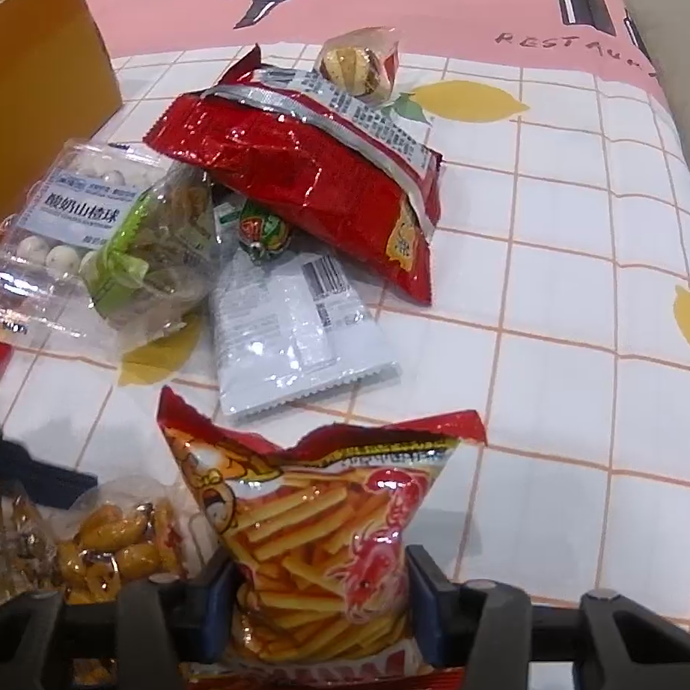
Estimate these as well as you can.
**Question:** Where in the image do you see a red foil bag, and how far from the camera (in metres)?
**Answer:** x=319, y=176, 0.21 m

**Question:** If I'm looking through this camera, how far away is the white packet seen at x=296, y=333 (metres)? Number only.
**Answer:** 0.22

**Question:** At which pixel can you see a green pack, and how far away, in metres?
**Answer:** x=154, y=251, 0.21 m

